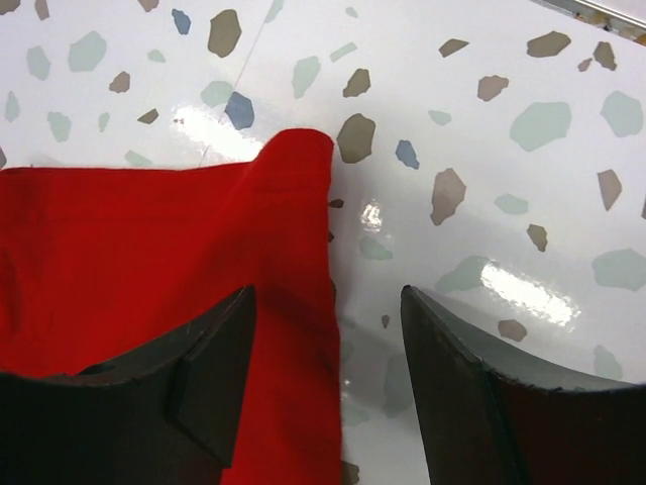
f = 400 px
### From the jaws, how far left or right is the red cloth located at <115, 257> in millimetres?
left: 94 mm

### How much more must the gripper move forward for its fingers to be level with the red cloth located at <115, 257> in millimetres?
approx. 27 mm

